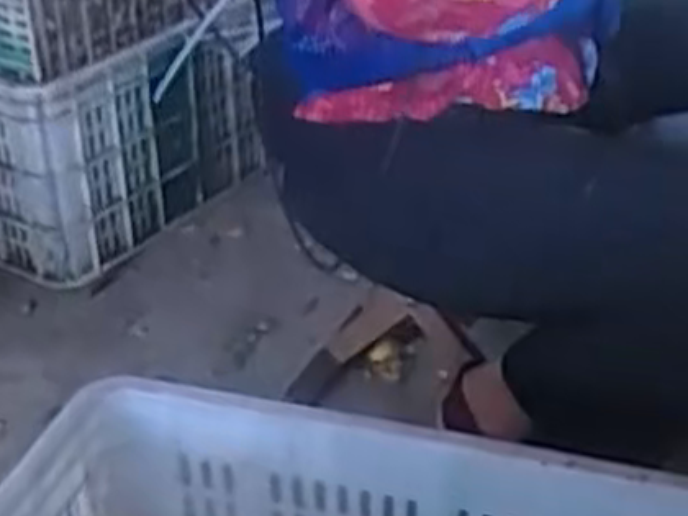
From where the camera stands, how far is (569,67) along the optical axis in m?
1.118

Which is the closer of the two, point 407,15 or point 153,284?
point 407,15

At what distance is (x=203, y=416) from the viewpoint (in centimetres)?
90.1

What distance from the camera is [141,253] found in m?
1.670

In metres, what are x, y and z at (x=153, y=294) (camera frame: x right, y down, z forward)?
(-0.242, 0.046, 1.564)

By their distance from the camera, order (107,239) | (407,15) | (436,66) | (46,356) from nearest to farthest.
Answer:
(407,15)
(436,66)
(46,356)
(107,239)

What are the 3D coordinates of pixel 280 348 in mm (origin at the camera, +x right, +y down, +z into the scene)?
(-74, 105, 1445)

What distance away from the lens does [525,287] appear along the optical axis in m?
1.041

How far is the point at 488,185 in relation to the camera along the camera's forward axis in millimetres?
1019

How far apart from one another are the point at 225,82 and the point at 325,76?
2.297ft

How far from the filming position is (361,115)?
3.526 ft

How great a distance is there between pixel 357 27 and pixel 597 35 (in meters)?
0.317

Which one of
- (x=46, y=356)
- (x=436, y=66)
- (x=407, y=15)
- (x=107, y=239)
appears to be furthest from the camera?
(x=107, y=239)

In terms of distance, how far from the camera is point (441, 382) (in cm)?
140.2

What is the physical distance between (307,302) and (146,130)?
0.330 m

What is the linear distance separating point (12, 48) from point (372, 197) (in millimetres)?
662

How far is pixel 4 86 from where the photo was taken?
1501mm

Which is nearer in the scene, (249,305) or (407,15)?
(407,15)

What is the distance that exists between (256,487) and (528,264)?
29.6 centimetres

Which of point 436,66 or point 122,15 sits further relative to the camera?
point 122,15

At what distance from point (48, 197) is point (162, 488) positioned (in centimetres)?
70.4

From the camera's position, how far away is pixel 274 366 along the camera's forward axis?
1.433 meters

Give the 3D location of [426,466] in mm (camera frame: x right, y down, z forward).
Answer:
(57, 144, 857)
